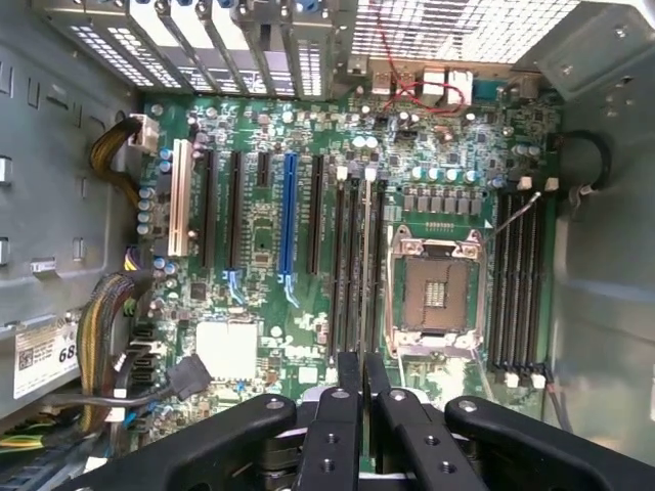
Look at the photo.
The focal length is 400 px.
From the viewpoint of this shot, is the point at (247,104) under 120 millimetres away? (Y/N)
N

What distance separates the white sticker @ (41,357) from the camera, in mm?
Around 221 millimetres.

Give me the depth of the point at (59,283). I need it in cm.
The camera is 23.1 centimetres from the point at (59,283).

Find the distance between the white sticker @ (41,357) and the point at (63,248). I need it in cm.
Around 6.2 centimetres, point to point.

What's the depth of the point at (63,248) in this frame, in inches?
The depth is 9.2 inches.

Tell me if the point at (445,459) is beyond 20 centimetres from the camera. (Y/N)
N

